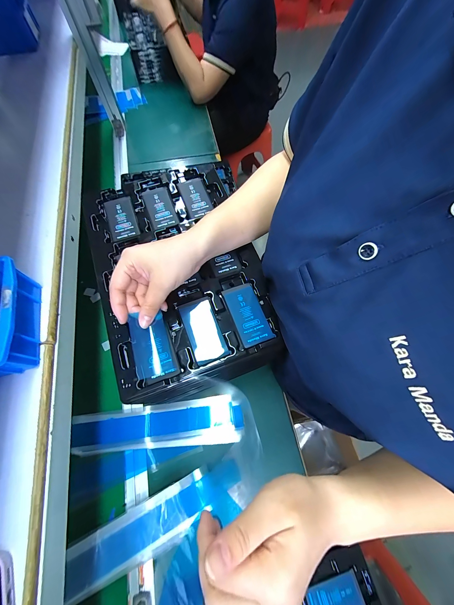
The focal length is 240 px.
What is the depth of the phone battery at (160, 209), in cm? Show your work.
Edges: (148, 189), (162, 230)
Real size ~ 7.1 cm
Size in pixels = sqrt((162 - 148)**2 + (230 - 189)**2) = 43 px
Distance = focal length * real size / size in pixels = 240 * 7.1 / 43 = 39.6 cm
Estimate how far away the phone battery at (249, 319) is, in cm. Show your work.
Edges: (236, 287), (260, 344)
Real size ~ 8.4 cm
Size in pixels = sqrt((260 - 236)**2 + (344 - 287)**2) = 62 px
Distance = focal length * real size / size in pixels = 240 * 8.4 / 62 = 32.5 cm
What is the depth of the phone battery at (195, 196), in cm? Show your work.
Edges: (188, 179), (202, 217)
Real size ~ 6.6 cm
Size in pixels = sqrt((202 - 188)**2 + (217 - 179)**2) = 40 px
Distance = focal length * real size / size in pixels = 240 * 6.6 / 40 = 39.6 cm
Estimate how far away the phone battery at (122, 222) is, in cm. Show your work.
Edges: (116, 198), (127, 239)
Real size ~ 6.7 cm
Size in pixels = sqrt((127 - 116)**2 + (239 - 198)**2) = 42 px
Distance = focal length * real size / size in pixels = 240 * 6.7 / 42 = 38.3 cm
